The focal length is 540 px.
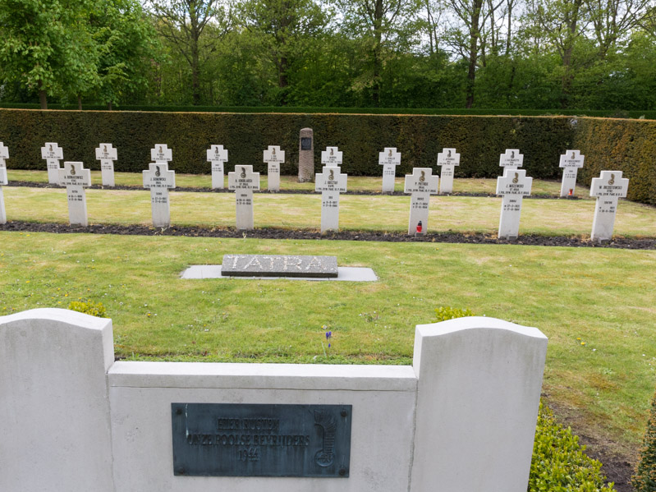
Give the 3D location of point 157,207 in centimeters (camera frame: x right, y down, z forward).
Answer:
(-355, -80, 1105)

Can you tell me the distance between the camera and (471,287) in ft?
25.9

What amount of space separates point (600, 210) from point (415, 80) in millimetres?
27225

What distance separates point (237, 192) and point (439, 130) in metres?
11.9

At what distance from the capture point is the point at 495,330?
276cm

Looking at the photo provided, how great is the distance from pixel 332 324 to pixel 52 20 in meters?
21.9

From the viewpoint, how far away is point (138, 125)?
2007 cm

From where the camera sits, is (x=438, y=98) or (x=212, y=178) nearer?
(x=212, y=178)

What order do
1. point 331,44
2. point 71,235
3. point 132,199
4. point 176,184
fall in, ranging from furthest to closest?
1. point 331,44
2. point 176,184
3. point 132,199
4. point 71,235

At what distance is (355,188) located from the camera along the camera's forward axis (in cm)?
1805

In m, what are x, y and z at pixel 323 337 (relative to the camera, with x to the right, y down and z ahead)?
(-0.06, 1.00, 5.86)

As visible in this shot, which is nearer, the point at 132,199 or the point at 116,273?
the point at 116,273

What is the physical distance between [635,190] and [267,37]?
24.2 metres

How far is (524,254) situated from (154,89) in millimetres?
38490

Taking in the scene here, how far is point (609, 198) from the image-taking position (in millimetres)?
11124

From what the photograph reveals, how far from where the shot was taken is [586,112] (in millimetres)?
30871

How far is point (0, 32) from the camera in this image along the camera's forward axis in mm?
21075

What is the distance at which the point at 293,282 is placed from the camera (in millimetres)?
7762

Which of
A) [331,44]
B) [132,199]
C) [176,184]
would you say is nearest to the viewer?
[132,199]

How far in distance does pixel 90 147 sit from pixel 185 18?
69.1ft

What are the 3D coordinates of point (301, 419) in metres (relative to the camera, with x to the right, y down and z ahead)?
(-0.14, 0.91, 2.81)

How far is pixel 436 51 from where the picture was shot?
122 ft

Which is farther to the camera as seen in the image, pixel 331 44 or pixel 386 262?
pixel 331 44
